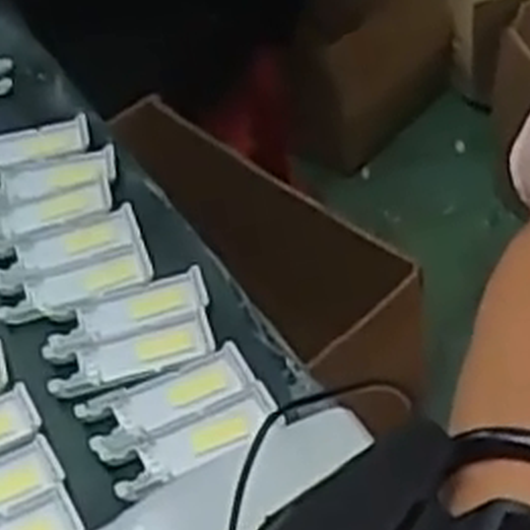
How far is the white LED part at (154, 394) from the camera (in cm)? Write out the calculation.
Endpoints: (83, 419), (235, 345)
Actual span ~ 10.5 cm
Span in pixels = sqrt((235 - 83)**2 + (419 - 345)**2) = 169 px
Focal length ~ 1140 px
Depth = focal length * actual span / span in pixels = 1140 * 10.5 / 169 = 70.8 cm
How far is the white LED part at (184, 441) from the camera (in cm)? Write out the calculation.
Endpoints: (114, 486), (273, 402)
Actual span ~ 10.7 cm
Span in pixels = sqrt((273 - 114)**2 + (486 - 402)**2) = 180 px
Depth = focal length * actual span / span in pixels = 1140 * 10.7 / 180 = 67.8 cm
